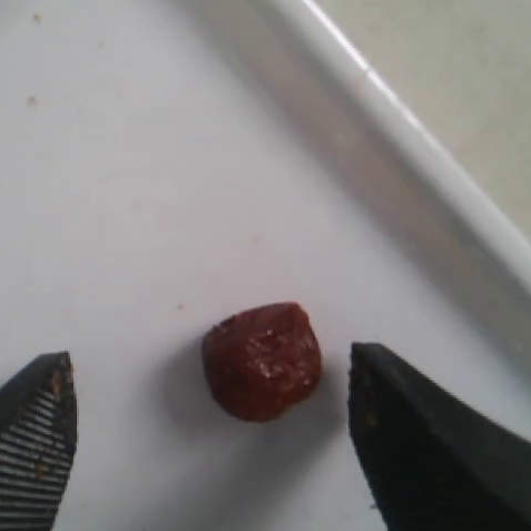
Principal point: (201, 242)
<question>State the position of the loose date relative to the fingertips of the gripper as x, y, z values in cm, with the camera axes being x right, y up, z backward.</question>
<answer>[1.1, 0.8, 0.8]</answer>
